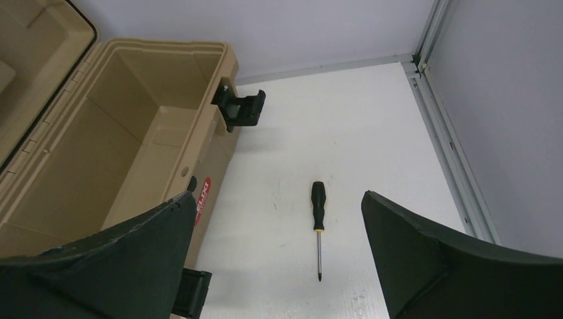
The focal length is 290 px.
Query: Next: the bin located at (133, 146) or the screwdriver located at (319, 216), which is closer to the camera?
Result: The screwdriver.
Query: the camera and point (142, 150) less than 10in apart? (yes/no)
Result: No.
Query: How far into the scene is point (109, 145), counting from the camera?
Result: 19.6in.
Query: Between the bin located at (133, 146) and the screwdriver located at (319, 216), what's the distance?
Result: 14.9in.
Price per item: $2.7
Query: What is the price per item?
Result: The price per item is $2.7.
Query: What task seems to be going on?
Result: The gripper seems to be about to pick up a screwdriver, perhaps to put it in the open case.
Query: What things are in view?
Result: Screwdriver, open tan case, white surface, metal rail, gripper fingers
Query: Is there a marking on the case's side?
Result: Yes, there is a red, rounded label on its side.
